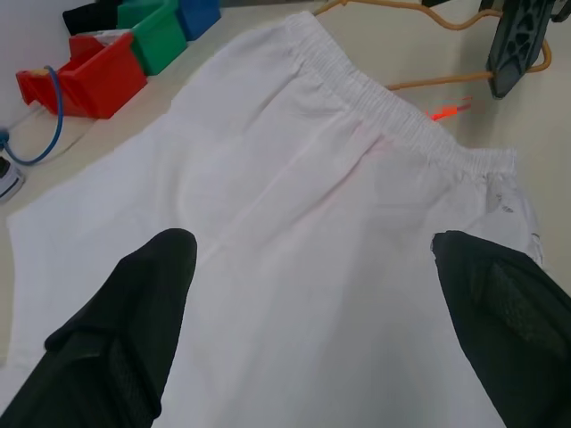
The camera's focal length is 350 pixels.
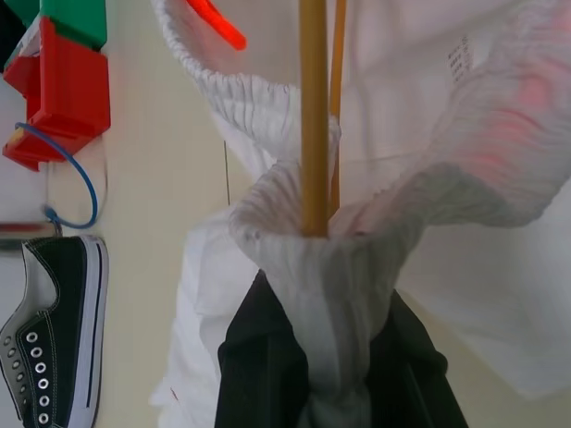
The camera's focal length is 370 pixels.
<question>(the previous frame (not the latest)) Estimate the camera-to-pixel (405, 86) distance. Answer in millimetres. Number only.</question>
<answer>342</answer>
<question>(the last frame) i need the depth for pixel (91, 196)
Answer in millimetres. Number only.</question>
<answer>439</answer>
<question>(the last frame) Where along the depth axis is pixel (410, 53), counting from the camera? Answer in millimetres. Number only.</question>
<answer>195</answer>
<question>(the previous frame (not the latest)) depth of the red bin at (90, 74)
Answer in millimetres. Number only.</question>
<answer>462</answer>
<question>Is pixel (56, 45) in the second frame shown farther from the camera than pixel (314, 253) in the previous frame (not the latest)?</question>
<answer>Yes</answer>
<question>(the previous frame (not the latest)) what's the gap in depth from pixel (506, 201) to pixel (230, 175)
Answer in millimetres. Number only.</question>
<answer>63</answer>
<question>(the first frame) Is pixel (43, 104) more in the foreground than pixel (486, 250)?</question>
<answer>No</answer>
